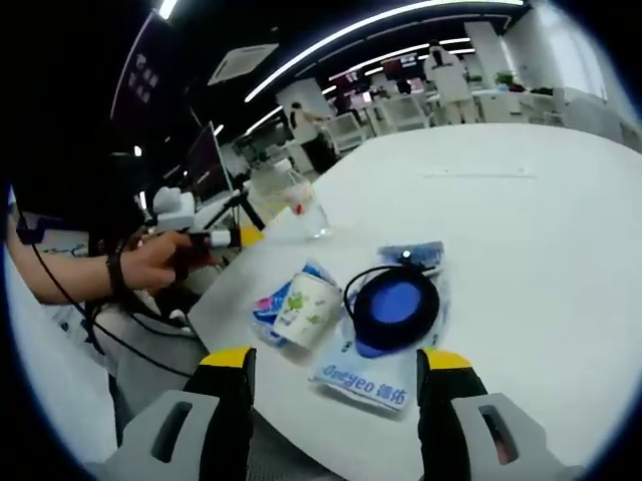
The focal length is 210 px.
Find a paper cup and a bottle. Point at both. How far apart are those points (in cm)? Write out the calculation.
Paper cup: at (313, 301), depth: about 24.6 cm
Bottle: at (297, 192), depth: about 39.9 cm
Difference across the image: about 17.8 cm
Depth difference = 39.9 - 24.6 = 15.3 cm
Straight-line distance = sqrt(difference across the image^2 + depth difference^2) = sqrt(17.8^2 + 15.3^2) = 23.5 cm
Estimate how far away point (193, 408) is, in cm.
4.7
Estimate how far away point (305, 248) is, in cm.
45.2
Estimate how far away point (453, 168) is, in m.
0.442
